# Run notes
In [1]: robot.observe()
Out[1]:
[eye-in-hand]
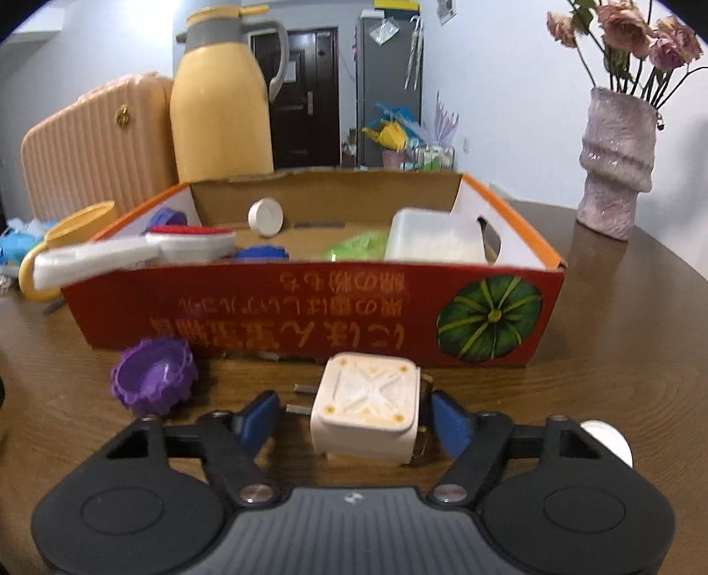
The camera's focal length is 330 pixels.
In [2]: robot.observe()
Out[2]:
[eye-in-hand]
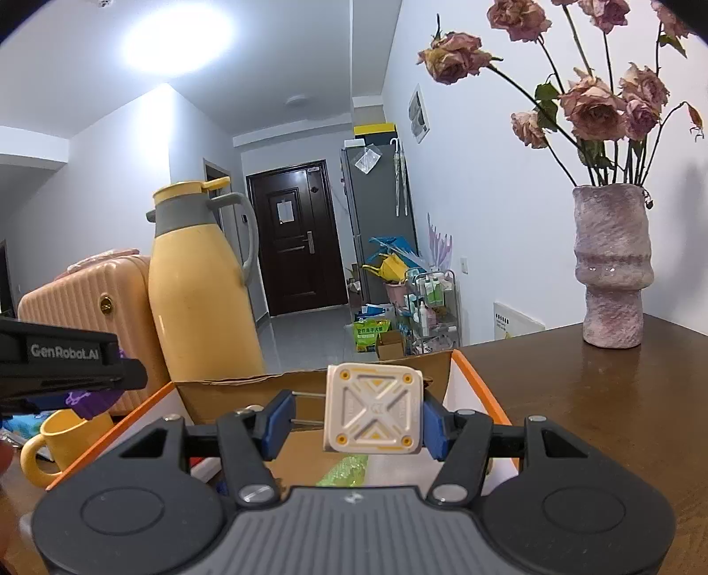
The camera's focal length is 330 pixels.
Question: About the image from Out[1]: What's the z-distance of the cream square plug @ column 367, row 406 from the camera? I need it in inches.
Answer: Depth: 5.1 inches.

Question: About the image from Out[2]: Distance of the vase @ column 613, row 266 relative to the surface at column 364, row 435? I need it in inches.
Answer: 17.3 inches

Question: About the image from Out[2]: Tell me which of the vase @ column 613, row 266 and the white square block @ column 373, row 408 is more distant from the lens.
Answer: The vase is the more distant one.

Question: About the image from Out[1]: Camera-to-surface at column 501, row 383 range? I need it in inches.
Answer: About 7.1 inches.

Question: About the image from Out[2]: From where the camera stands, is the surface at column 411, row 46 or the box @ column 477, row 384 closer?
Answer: Closer: the box @ column 477, row 384

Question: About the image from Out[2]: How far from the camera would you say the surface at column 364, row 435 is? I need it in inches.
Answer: Roughly 4.7 inches from the viewpoint.

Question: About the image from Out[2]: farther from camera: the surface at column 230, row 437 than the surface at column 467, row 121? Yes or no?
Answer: No.

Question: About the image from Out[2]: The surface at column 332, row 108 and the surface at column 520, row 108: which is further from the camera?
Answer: The more distant is the surface at column 332, row 108.

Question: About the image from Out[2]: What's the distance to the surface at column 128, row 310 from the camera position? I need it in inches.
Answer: I'd say 14.4 inches.

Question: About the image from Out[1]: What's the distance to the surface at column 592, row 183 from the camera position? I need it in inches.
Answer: I'd estimate 15.8 inches.

